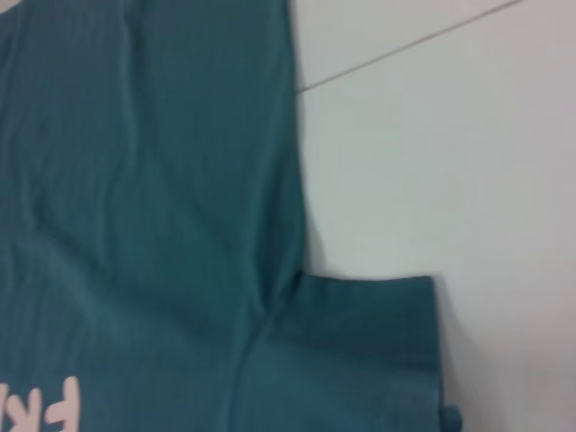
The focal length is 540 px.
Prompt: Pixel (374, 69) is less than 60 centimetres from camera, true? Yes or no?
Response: Yes.

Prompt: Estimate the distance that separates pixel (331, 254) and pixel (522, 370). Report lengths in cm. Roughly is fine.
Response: 12 centimetres.

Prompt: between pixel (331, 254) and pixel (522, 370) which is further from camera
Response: Pixel (331, 254).

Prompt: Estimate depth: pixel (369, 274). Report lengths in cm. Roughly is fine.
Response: 31 centimetres.

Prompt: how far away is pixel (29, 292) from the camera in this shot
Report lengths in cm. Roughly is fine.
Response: 45 centimetres.

